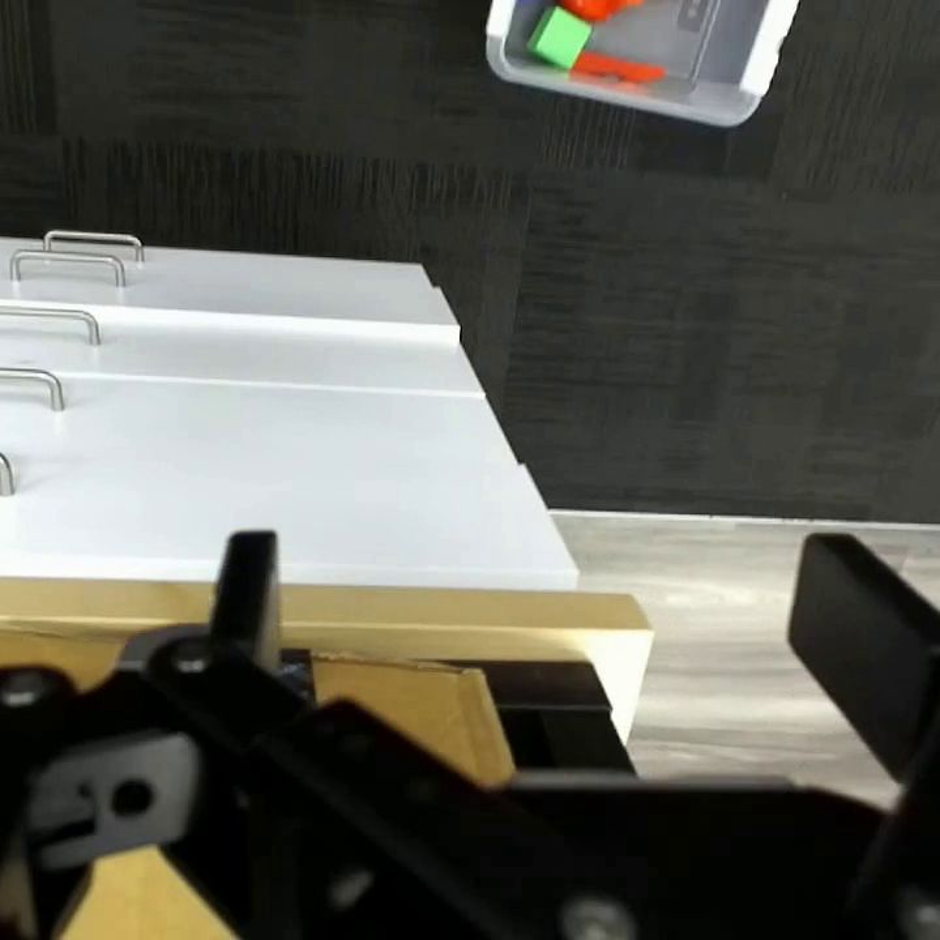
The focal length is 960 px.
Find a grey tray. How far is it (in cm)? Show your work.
Position in the image: (657, 59)
Endpoints: (488, 63), (776, 63)
Span in the image = 776 − 488 = 288 px
True span ≈ 34.1 cm
Distance = focal length × true span ÷ span in the image = 960 × 34.1 ÷ 288 = 113.7 cm
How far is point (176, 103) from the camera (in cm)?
121.4
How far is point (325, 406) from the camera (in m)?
0.765
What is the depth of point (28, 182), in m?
1.242
